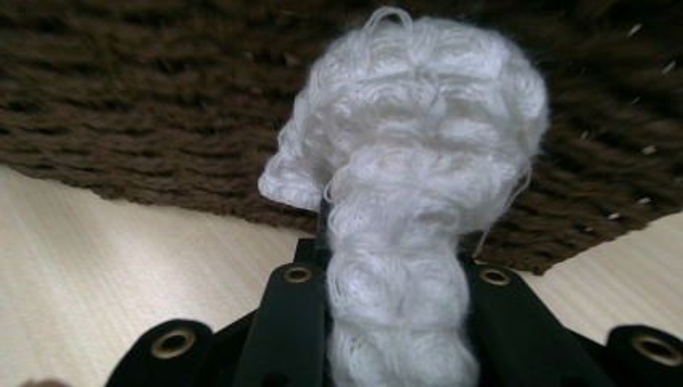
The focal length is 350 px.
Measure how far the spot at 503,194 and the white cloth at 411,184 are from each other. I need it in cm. 1.8
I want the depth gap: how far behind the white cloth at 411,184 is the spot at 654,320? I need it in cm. 8.1
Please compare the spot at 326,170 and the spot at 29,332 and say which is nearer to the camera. spot at 326,170
